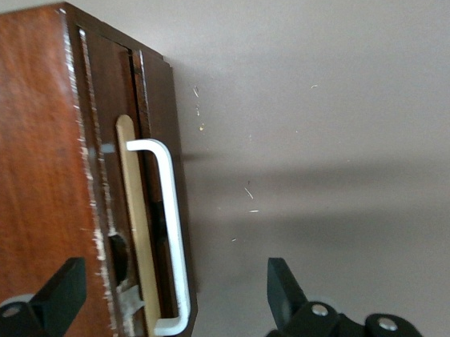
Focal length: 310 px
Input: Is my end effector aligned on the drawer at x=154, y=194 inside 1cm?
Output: No
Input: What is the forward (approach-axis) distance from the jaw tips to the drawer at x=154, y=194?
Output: Approx. 96mm
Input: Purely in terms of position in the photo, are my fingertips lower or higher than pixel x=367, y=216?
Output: Lower
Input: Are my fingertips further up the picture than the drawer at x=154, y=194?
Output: No
